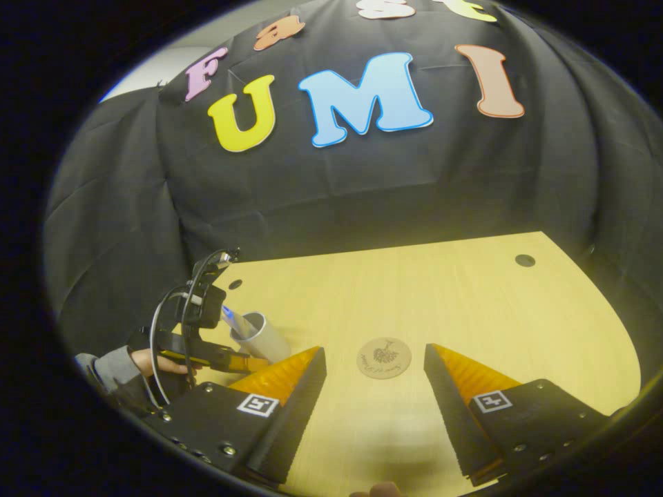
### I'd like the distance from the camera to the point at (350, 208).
Maybe 0.693m.

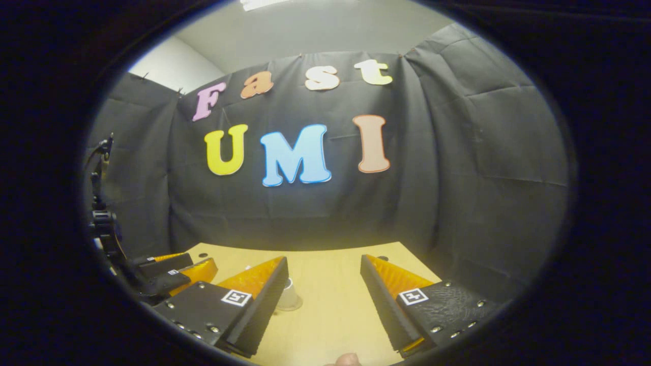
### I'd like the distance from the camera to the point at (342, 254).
Maybe 0.655m.

